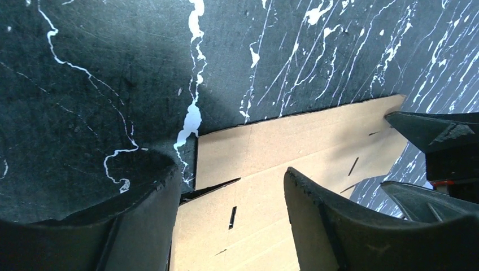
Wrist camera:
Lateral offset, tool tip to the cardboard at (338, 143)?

10.8 centimetres to the right

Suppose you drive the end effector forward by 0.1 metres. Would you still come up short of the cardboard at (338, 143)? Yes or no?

no

